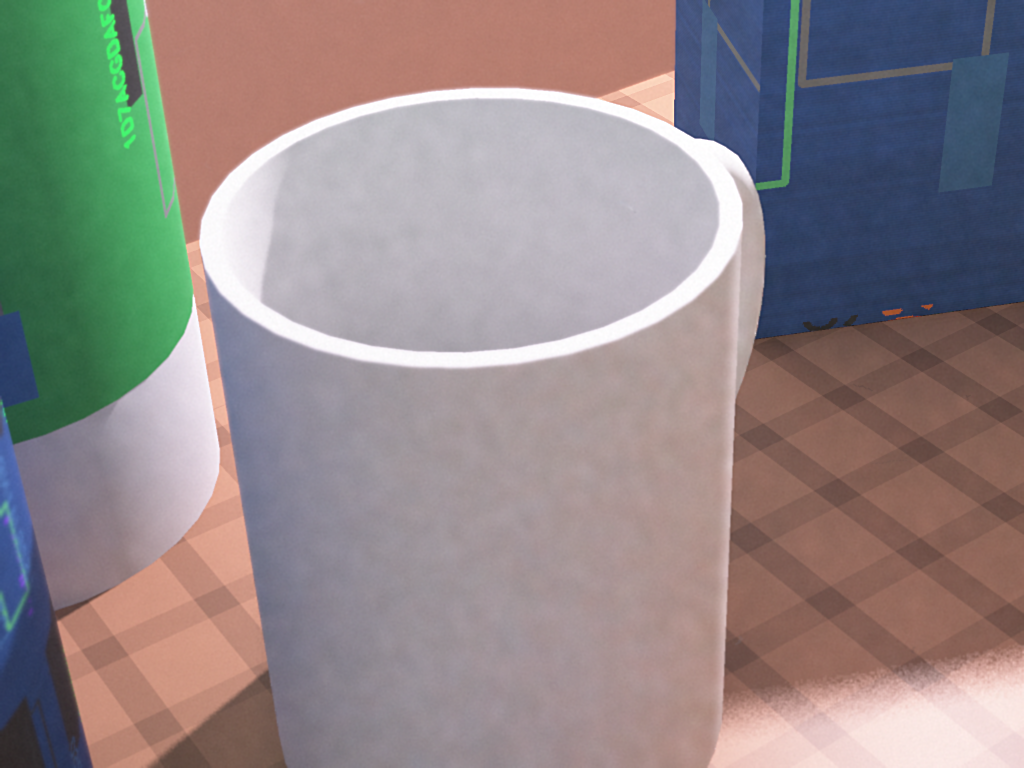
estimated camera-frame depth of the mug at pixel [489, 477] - 24.5 centimeters
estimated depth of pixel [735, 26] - 38.6 centimeters
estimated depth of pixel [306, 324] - 30.3 centimeters
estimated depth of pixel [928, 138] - 38.9 centimeters
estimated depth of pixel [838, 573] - 34.8 centimeters
